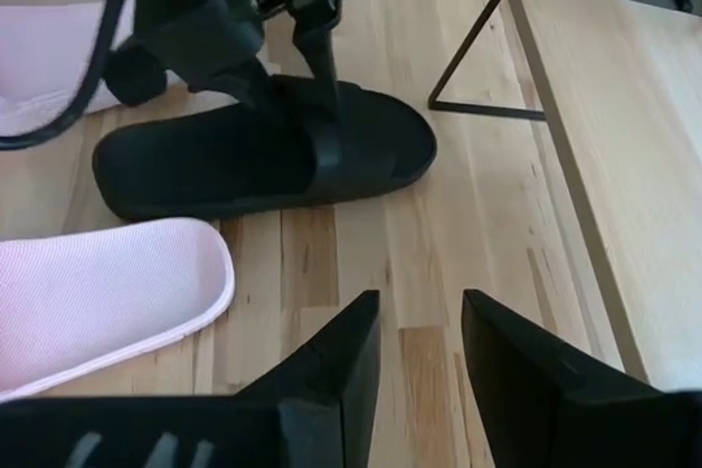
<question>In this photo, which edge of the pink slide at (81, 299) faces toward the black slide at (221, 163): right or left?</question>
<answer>Right.</answer>
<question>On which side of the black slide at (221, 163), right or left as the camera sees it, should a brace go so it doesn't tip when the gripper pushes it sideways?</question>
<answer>Left.</answer>
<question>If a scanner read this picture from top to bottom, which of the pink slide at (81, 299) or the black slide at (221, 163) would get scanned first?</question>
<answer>The black slide.</answer>
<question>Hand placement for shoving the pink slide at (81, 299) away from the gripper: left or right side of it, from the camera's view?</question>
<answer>Right.</answer>
